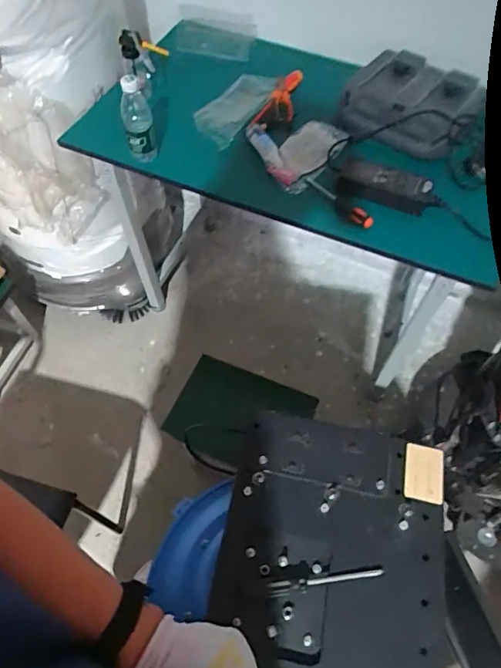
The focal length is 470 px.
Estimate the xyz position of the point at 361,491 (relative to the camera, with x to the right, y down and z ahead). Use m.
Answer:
(0.120, 0.170, 0.501)

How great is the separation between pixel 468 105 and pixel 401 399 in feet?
2.931

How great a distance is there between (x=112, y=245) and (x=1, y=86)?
20.03 inches

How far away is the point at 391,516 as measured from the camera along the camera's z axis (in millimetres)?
489

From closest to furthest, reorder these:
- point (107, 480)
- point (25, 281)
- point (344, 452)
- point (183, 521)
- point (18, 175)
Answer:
point (344, 452)
point (183, 521)
point (18, 175)
point (107, 480)
point (25, 281)

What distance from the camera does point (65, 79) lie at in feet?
3.661

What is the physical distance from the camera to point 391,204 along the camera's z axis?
3.106ft

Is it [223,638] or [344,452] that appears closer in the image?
[223,638]

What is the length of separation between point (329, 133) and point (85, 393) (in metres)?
1.098

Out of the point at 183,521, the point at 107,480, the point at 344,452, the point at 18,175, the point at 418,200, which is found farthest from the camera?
the point at 107,480

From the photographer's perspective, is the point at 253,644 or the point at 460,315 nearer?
the point at 253,644

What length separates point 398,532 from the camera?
1.578ft

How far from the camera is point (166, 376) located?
1639 millimetres

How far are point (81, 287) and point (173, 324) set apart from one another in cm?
34.3

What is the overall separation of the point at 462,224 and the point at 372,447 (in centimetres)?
61.8

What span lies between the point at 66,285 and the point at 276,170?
88.8cm

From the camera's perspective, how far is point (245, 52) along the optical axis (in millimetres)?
1333

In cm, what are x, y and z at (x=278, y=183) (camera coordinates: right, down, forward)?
(6.1, -32.4, 100.3)

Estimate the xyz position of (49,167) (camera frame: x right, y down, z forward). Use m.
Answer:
(-0.537, -0.444, 1.246)

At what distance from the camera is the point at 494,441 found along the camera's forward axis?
41.18 inches

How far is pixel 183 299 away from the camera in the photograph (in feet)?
5.786

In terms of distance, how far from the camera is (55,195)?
127.3 centimetres

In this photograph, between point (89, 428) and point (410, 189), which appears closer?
point (410, 189)
